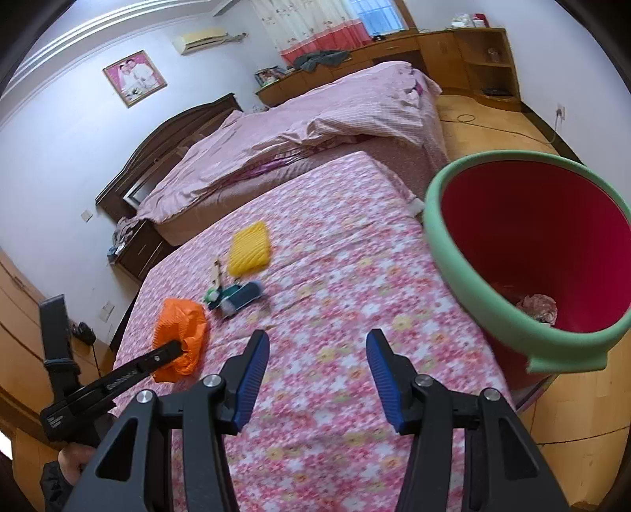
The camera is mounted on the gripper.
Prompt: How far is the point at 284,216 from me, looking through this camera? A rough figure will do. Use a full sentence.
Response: The point at 284,216 is at a depth of 34 centimeters.

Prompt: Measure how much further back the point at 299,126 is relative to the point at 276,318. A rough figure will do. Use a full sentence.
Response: How much farther the point at 299,126 is than the point at 276,318 from the camera: 54 centimeters.

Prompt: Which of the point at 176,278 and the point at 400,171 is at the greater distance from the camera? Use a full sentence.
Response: Of the point at 176,278 and the point at 400,171, the one with the larger depth is the point at 400,171.

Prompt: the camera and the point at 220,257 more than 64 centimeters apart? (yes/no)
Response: no

